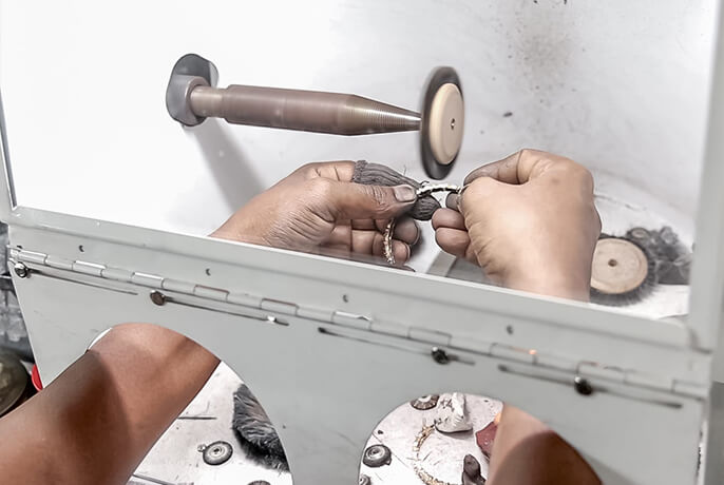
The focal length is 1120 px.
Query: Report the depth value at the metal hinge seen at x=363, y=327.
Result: About 81.7 centimetres.
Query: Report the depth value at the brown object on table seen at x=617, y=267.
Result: About 79.1 centimetres.
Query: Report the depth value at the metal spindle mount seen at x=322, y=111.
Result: About 89.4 centimetres.
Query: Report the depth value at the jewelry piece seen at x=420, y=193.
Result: About 88.7 centimetres.
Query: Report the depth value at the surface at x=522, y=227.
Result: About 81.9 centimetres.
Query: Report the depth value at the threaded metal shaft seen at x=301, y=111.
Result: About 90.3 centimetres.
